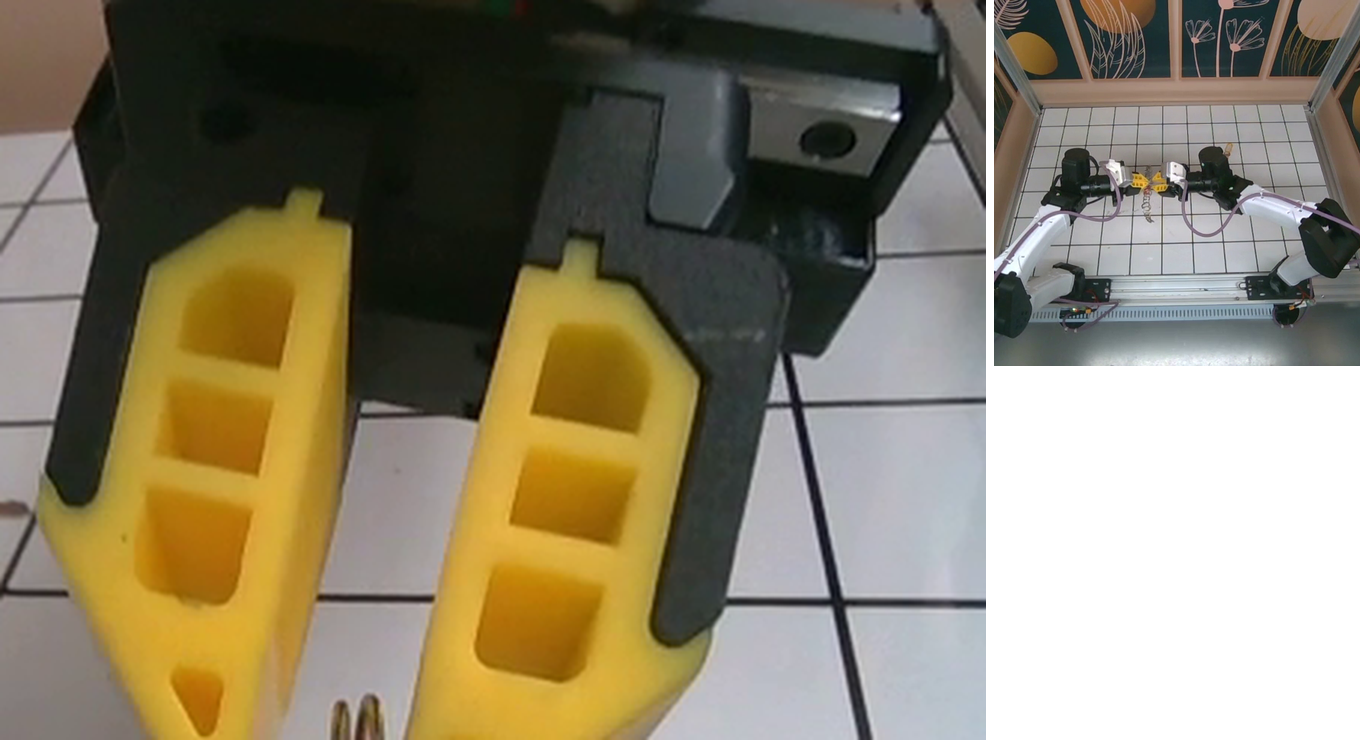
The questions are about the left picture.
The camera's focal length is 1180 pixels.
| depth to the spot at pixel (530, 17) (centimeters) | 13 |
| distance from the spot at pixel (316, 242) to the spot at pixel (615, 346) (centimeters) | 3 |
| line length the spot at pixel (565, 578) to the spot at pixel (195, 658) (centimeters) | 4 |
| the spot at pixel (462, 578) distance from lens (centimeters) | 11 |
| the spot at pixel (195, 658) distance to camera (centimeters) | 11 |
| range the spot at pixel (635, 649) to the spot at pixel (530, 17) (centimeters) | 7 |
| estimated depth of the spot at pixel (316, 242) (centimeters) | 12 |
